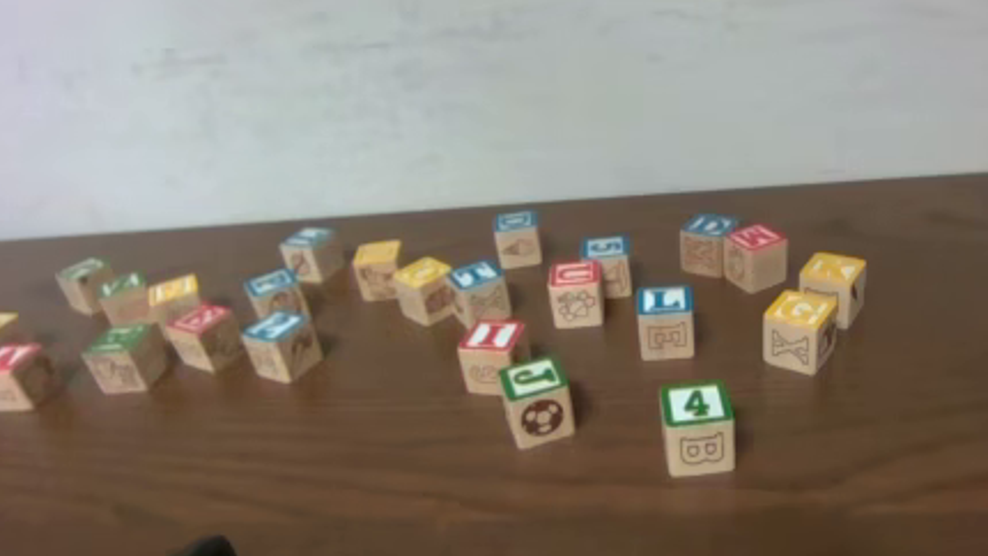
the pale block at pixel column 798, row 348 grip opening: 0.036 meters
